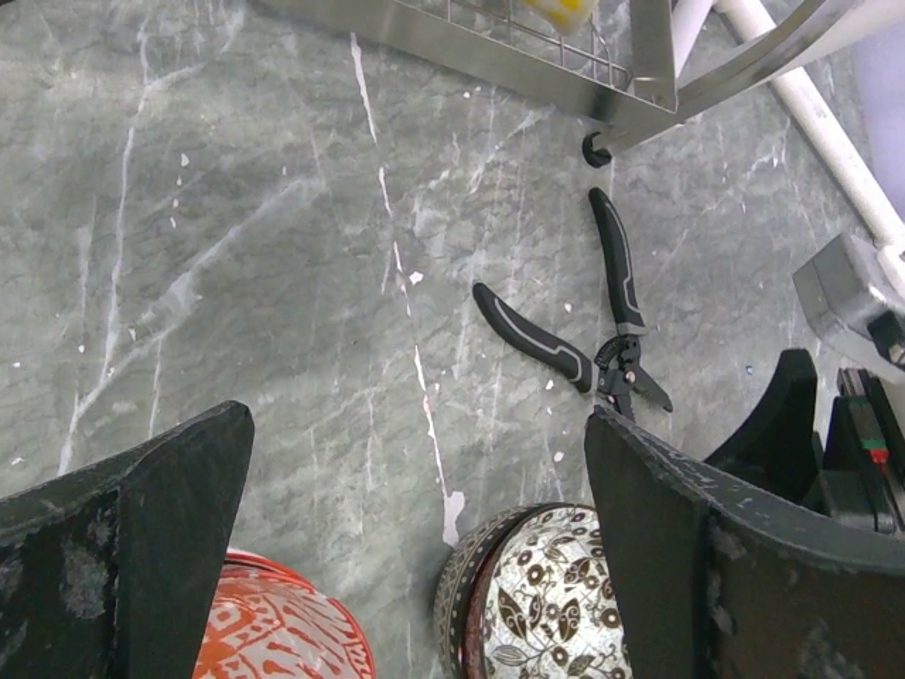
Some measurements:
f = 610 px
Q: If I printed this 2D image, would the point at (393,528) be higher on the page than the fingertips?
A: No.
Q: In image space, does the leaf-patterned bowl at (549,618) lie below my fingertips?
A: Yes.
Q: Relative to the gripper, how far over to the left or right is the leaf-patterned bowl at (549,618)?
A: Maybe 5.4 cm right.
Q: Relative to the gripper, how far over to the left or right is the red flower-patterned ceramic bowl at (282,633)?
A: Maybe 4.2 cm left.
